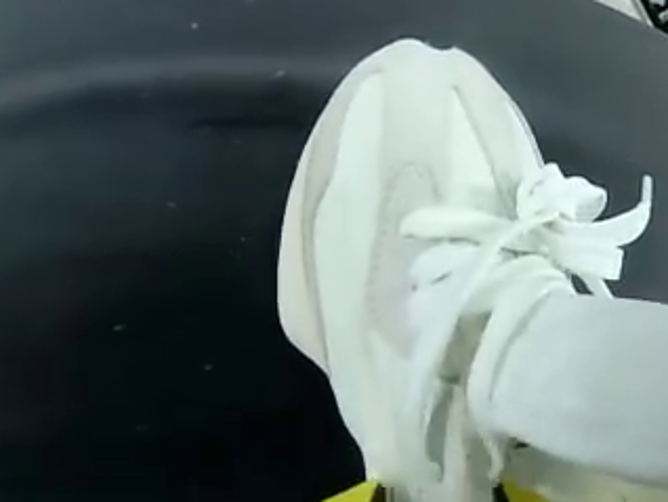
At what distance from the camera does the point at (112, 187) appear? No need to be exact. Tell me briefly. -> Around 7 inches.
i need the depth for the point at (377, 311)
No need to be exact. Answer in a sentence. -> I'd say 5 inches.
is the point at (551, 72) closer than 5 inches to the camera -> no
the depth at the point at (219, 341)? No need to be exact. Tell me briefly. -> Close to 7 inches.
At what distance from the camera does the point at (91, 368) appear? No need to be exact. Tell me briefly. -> Maybe 6 inches.
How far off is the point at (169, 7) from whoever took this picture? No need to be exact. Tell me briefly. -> Close to 8 inches.
